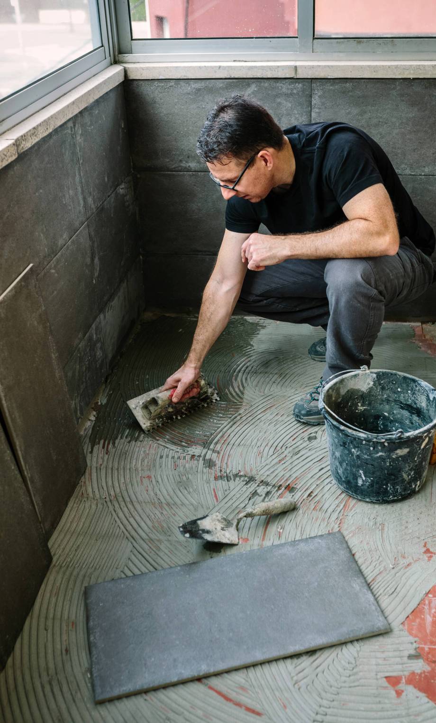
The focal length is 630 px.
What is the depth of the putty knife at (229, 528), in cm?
190.6
